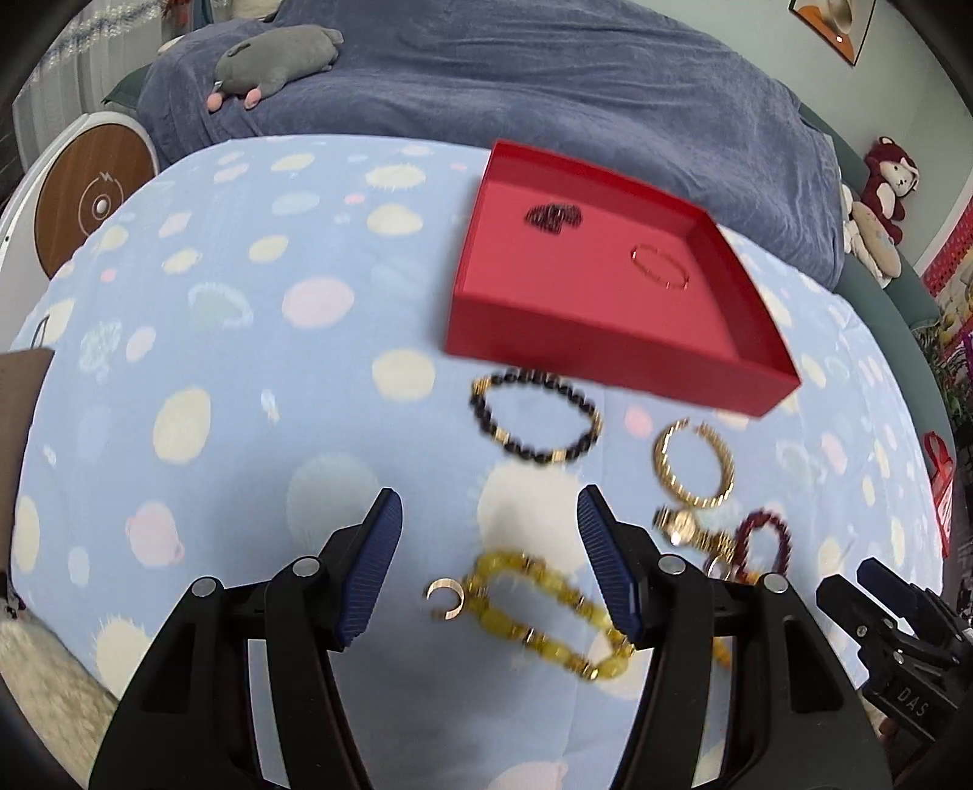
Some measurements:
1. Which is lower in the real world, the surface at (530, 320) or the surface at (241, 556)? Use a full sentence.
The one that's lower is the surface at (241, 556).
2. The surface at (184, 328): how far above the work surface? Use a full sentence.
The surface at (184, 328) is 0.0 centimeters above the work surface.
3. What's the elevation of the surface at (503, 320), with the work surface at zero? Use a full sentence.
The surface at (503, 320) is 3.7 centimeters above the work surface.
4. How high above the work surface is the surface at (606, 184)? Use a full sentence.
Measured up from the work surface, the surface at (606, 184) is at 3.4 centimeters.
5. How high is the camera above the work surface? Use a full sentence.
The camera is 16.6 centimeters above the work surface.
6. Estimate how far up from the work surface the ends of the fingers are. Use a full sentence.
The tool tip's height over the work surface is 4.0 centimeters.
